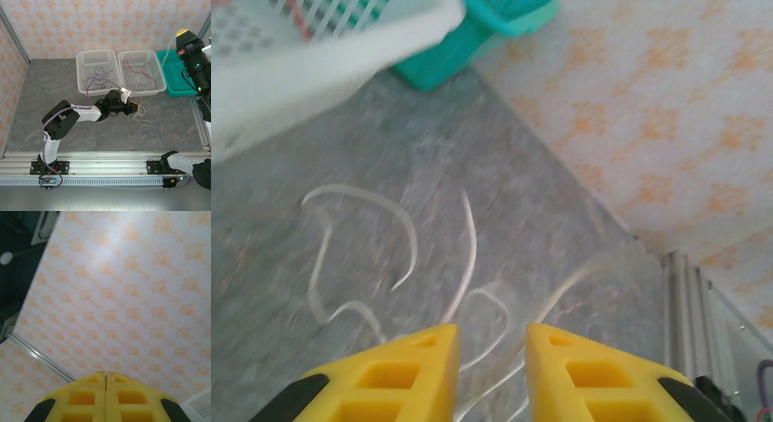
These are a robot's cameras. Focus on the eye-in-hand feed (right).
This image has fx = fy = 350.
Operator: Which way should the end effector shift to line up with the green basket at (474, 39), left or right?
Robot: Left
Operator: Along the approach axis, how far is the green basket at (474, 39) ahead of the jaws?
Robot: Approximately 228 mm
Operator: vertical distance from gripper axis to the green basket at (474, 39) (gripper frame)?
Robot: Up by 76 mm
